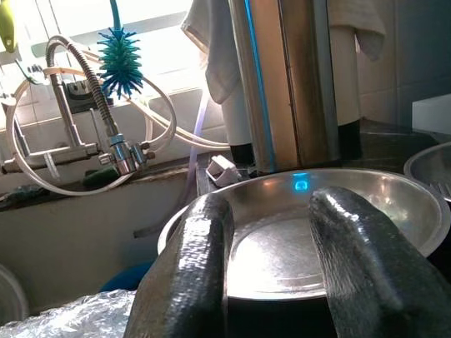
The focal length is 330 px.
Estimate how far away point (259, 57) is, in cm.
36.8
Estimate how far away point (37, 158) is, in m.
0.58
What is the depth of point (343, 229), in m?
0.07
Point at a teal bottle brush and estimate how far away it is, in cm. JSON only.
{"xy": [122, 77], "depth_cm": 42.6}
